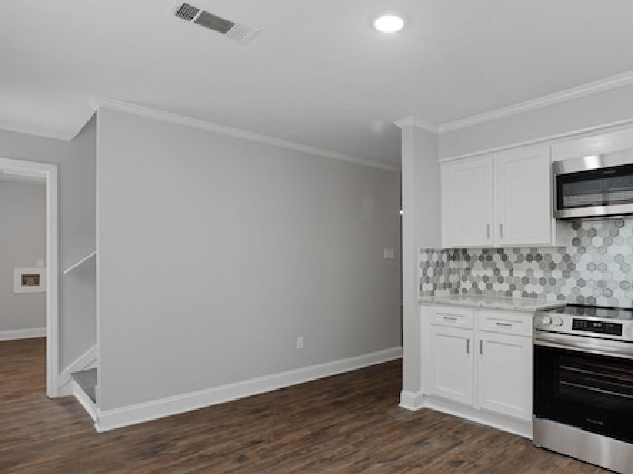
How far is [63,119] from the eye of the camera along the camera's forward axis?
4.22 m

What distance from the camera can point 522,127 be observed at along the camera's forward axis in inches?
135

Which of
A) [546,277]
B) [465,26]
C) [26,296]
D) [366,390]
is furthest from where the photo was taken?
[26,296]

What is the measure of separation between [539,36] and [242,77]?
188 centimetres

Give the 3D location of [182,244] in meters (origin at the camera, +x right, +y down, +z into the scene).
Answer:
(-1.13, 0.08, 4.02)

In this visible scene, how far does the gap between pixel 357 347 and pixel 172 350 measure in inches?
85.4

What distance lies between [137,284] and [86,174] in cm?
167

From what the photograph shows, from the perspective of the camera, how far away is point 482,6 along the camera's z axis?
7.24ft

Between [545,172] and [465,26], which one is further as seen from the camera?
[545,172]

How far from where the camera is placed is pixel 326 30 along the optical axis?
2.51m

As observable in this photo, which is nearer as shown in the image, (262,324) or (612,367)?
(612,367)

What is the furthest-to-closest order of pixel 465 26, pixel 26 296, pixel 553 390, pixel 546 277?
1. pixel 26 296
2. pixel 546 277
3. pixel 553 390
4. pixel 465 26

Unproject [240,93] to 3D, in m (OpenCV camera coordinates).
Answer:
(-0.54, -1.05, 3.47)

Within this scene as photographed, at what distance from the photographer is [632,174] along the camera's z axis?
2.77m

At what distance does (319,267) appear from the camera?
495 centimetres

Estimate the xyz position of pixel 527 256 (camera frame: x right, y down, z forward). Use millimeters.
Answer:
(1809, 164, 3669)

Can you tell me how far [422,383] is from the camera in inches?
149

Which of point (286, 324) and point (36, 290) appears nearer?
point (286, 324)

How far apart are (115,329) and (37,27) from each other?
2.08 metres

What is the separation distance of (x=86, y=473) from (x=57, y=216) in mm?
2607

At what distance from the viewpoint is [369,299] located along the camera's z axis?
17.6 ft

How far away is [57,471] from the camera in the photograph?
2899 millimetres

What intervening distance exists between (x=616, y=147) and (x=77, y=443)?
4286 millimetres
